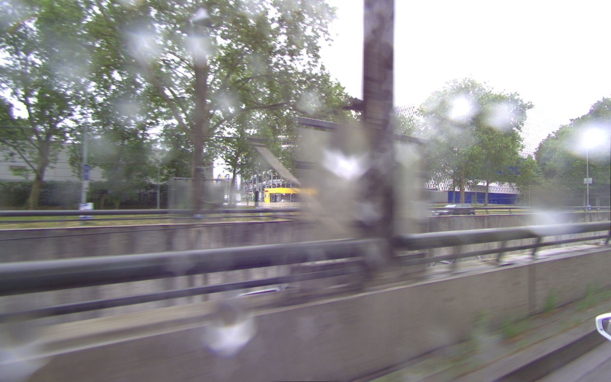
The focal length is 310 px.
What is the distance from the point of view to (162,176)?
36.7 meters

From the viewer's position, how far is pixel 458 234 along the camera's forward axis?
15674 millimetres

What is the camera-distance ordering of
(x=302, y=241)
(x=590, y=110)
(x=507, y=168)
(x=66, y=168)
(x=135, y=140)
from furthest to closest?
1. (x=590, y=110)
2. (x=507, y=168)
3. (x=66, y=168)
4. (x=135, y=140)
5. (x=302, y=241)

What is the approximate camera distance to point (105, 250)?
26.5 ft

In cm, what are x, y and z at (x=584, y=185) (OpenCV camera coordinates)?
(4413, -122, 5003)

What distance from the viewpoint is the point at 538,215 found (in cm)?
1997

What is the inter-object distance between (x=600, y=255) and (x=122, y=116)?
31967 millimetres

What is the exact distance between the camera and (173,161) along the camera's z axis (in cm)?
3246

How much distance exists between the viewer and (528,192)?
7268cm

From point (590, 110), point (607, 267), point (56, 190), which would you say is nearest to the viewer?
point (607, 267)

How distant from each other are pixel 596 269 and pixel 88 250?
10435mm

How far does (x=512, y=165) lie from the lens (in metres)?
63.8

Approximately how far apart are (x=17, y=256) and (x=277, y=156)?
30.9 m

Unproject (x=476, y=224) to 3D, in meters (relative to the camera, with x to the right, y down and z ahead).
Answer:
(8.86, 1.57, 16.48)

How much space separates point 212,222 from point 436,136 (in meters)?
45.4

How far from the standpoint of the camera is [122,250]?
8271mm

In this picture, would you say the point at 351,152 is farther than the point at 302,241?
Yes

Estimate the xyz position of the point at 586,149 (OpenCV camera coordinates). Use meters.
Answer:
(47.35, -7.09, 53.25)

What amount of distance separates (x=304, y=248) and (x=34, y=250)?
24.0 feet

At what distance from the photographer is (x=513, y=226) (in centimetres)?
1843

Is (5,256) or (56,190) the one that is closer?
(5,256)

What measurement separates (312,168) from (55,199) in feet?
92.4

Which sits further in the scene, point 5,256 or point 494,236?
point 494,236
